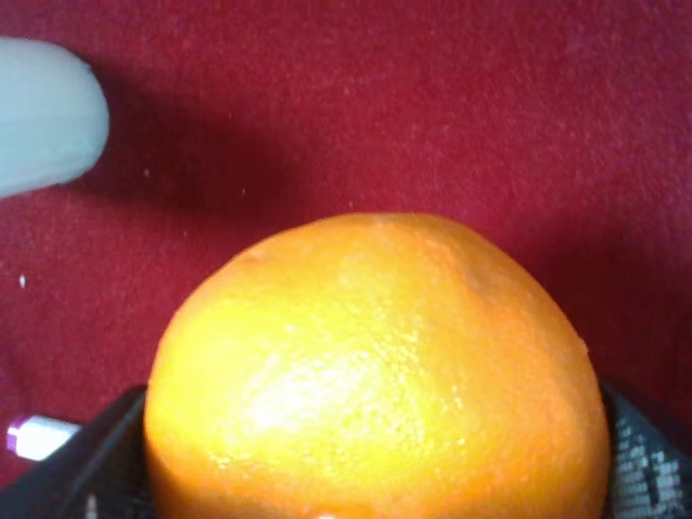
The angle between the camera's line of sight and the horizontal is 75°.
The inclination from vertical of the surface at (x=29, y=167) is 0°.
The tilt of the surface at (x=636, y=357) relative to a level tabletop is 0°.
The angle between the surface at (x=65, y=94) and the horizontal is 87°.
